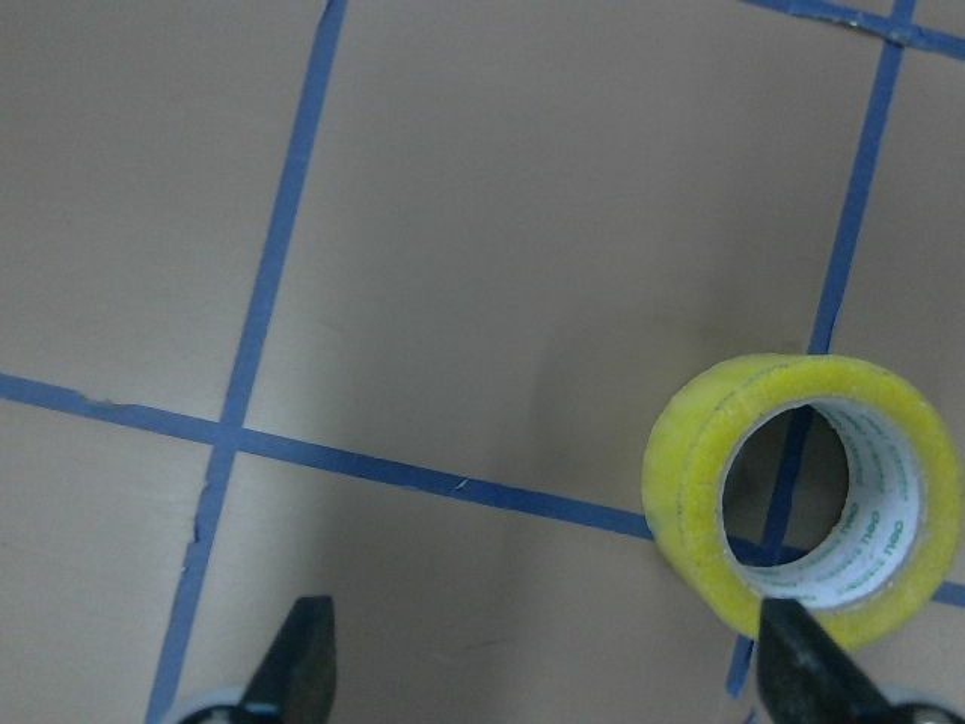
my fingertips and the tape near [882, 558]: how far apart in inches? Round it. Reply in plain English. Straight-line range from the fingertips to the tape near [882, 558]: 7 in.
